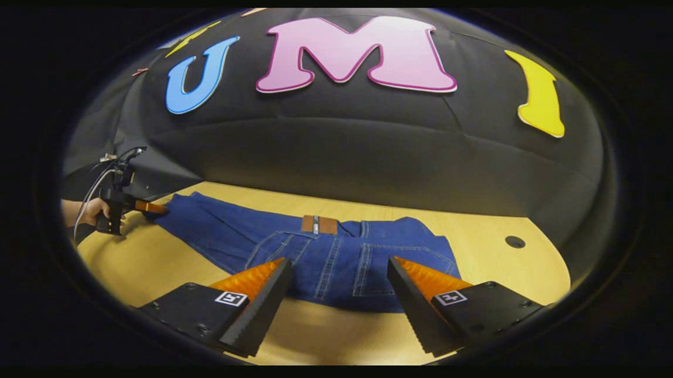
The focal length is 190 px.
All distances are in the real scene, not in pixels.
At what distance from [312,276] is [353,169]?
0.262 m

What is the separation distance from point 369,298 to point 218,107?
1.824 feet

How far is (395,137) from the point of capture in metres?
0.330

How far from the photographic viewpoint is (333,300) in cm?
18.1

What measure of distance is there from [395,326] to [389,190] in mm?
315

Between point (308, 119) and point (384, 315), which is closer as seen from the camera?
point (384, 315)

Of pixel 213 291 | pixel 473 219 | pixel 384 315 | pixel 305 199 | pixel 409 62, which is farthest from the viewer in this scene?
pixel 305 199

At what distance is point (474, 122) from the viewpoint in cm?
26.2

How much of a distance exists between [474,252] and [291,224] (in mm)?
354

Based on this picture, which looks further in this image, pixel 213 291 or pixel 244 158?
pixel 244 158

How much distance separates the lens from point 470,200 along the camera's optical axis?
34.9 centimetres

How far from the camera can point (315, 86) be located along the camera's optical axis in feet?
1.016

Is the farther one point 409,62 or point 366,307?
point 409,62

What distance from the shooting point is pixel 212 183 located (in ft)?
1.916

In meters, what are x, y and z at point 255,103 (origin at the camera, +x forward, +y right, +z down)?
(0.353, -0.183, -0.219)

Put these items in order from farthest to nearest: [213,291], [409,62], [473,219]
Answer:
1. [473,219]
2. [409,62]
3. [213,291]

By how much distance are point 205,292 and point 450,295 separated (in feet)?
0.434

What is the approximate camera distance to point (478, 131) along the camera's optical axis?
10.54 inches

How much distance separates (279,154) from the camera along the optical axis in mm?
420

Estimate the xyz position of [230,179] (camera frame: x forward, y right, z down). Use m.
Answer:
(0.529, -0.338, -0.037)

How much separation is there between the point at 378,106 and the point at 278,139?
0.232 metres

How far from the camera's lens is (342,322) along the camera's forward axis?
15.6cm

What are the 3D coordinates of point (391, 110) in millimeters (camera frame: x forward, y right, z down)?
(302, 100, -162)
